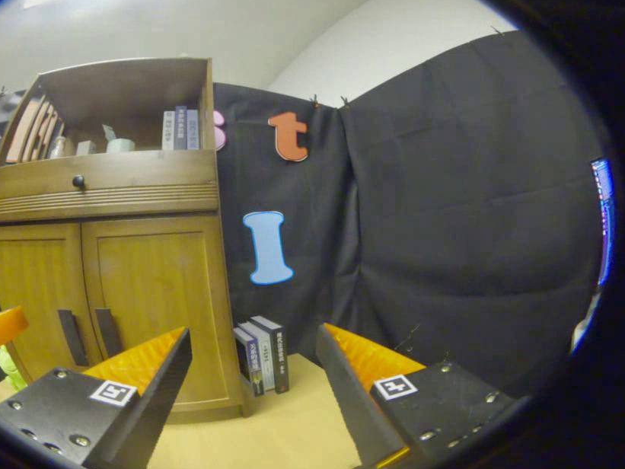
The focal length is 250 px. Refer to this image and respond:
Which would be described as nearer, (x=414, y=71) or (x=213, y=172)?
(x=213, y=172)

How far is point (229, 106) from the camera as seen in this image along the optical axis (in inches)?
37.36

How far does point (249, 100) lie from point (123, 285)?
108.6cm

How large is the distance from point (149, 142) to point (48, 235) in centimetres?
60.2

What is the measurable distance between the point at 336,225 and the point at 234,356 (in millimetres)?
773

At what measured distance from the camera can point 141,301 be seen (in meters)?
0.371

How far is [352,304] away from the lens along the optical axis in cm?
111.2

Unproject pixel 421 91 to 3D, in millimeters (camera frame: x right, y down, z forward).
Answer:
(504, -642, 781)

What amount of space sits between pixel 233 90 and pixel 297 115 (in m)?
0.359

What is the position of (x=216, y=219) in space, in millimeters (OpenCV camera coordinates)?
(-191, -34, 461)

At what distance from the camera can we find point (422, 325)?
83.4 cm

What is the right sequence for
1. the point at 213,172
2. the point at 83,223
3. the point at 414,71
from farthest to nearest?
the point at 414,71
the point at 213,172
the point at 83,223

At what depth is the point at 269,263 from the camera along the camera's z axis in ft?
3.093

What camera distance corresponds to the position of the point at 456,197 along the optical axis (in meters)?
0.747

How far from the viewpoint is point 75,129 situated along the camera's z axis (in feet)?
1.642

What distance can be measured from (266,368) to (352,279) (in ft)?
2.035

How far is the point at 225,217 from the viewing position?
35.06 inches

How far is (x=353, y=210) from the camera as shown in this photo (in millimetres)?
1126

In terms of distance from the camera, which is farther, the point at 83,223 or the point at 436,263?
the point at 436,263

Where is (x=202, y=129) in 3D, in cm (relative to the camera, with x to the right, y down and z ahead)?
(-30.8, -35.8, 60.3)

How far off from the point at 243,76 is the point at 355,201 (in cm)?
162.6

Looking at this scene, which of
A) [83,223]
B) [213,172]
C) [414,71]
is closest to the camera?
[83,223]
